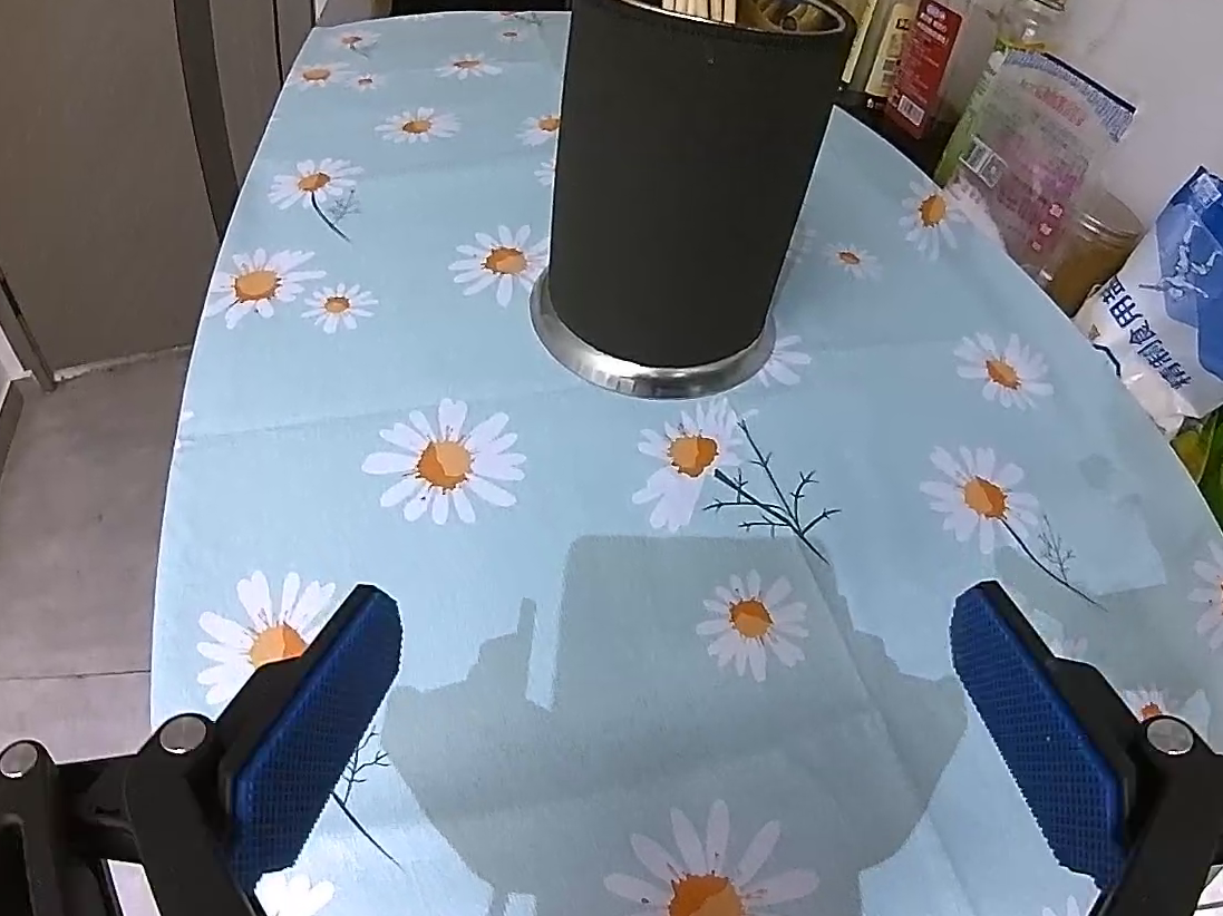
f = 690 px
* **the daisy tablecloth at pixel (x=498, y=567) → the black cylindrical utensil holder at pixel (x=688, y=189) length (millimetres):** 149
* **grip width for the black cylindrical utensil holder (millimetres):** 98
